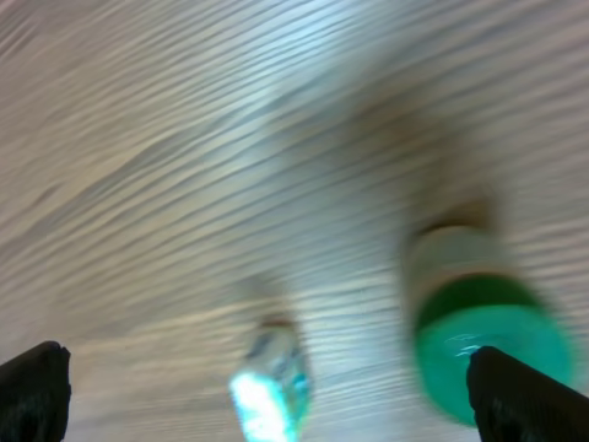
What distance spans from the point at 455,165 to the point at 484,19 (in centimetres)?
7.2

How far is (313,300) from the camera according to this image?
0.868 ft

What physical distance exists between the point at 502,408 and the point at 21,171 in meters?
0.30

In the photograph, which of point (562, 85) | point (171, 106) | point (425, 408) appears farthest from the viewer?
point (425, 408)

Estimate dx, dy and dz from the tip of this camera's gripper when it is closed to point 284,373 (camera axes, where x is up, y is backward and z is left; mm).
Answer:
(-61, -154, 3)

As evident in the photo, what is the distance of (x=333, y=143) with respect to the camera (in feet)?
0.74

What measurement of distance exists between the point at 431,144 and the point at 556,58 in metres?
0.07

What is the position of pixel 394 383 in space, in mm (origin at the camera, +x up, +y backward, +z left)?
(-114, -281, -70)

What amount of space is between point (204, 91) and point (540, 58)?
0.17 metres

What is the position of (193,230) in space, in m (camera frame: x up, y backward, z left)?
(-0.006, -0.257, 0.066)

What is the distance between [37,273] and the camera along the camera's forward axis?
0.29 metres

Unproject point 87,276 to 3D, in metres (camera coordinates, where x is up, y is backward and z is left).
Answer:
(-0.041, -0.283, 0.151)

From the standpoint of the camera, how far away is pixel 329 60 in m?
0.21

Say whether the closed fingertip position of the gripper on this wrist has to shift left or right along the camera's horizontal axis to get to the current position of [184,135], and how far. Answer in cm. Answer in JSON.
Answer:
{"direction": "left", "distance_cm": 6.2}

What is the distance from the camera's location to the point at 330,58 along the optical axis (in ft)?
0.68

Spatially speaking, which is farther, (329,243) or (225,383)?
(225,383)

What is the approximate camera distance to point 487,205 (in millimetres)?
226

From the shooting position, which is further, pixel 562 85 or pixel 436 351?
pixel 562 85

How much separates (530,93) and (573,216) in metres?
0.07

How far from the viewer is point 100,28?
0.714 feet

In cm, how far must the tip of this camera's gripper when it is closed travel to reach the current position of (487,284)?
11.5

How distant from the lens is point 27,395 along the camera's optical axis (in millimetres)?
77

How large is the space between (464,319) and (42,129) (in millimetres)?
262

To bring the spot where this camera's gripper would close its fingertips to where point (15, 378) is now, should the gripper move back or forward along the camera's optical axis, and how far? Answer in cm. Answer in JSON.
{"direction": "back", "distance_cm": 2.1}

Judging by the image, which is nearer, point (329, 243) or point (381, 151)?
point (381, 151)

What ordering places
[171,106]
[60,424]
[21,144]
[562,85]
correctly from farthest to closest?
[21,144]
[171,106]
[562,85]
[60,424]

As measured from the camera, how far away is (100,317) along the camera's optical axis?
29.7cm
